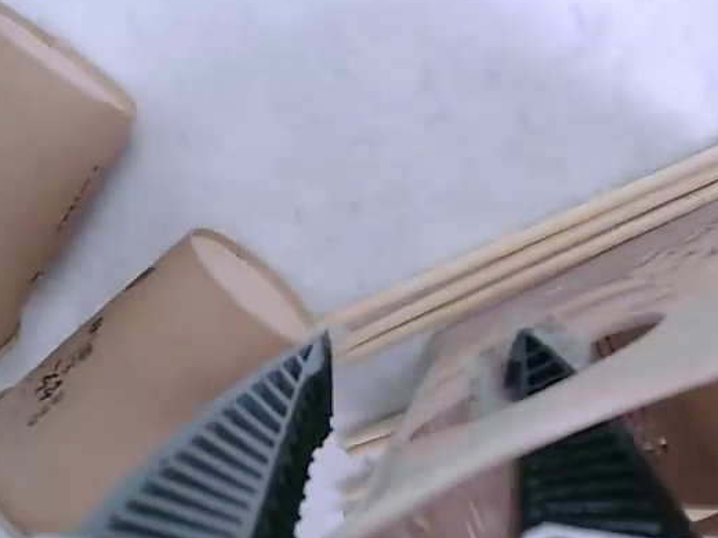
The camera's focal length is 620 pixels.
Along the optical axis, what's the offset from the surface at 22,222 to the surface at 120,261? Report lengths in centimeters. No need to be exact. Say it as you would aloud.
five centimetres
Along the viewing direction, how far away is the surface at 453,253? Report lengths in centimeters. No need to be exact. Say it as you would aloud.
twenty-two centimetres
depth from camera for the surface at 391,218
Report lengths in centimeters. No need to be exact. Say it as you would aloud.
twenty-two centimetres
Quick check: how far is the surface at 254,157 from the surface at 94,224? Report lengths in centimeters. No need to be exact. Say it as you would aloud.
six centimetres
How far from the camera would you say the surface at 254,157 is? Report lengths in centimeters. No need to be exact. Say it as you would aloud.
twenty-one centimetres
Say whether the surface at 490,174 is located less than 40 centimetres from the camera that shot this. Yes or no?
yes
